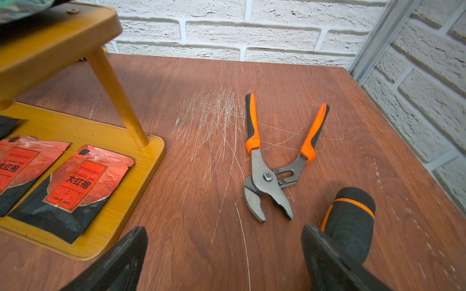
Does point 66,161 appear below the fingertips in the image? no
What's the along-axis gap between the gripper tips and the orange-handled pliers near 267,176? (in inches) 3.4 inches
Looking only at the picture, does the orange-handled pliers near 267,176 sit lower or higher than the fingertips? higher
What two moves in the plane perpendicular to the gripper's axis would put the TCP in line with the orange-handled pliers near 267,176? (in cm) 4.6 centimetres right, 2.6 centimetres down
